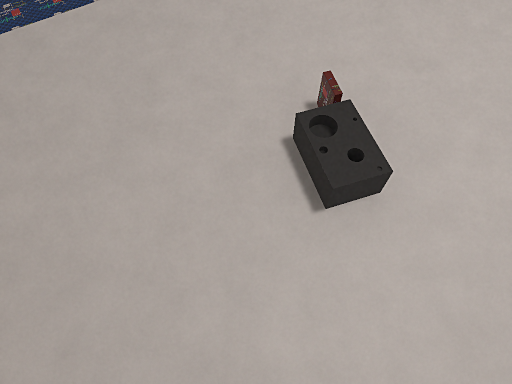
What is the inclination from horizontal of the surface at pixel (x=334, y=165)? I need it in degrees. 0
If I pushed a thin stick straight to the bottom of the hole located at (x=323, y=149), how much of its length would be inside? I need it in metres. 0.01
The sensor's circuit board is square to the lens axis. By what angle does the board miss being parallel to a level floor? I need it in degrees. 28
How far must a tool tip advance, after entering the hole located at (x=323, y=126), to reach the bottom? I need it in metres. 0.02
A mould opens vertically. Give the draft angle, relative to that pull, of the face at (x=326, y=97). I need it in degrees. 0
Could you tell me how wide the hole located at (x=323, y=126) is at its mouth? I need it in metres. 0.04
